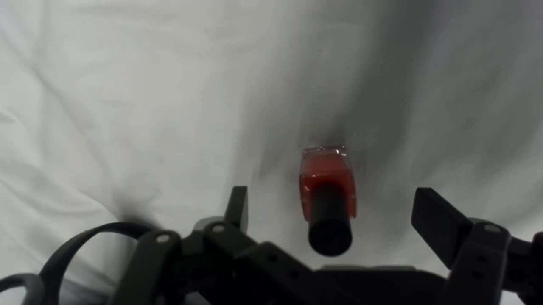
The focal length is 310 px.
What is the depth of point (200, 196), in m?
0.213
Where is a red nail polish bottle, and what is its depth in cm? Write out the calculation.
Position in the image: (327, 179)
Endpoints: (302, 203), (355, 199)
Apparent span = √((355 - 302)² + (203 - 199)²) = 53 px
Physical span ≈ 2.6 cm
Distance = focal length × physical span / apparent span = 310 × 2.6 / 53 = 15.2 cm
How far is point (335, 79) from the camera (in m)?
0.177
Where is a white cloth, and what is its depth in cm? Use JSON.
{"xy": [170, 96], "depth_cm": 19.3}
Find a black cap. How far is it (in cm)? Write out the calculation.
Position in the image: (331, 235)
Endpoints: (309, 219), (349, 219)
Apparent span = 349 - 309 = 40 px
Physical span ≈ 1.6 cm
Distance = focal length × physical span / apparent span = 310 × 1.6 / 40 = 12.4 cm
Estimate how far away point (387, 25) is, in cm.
16.5
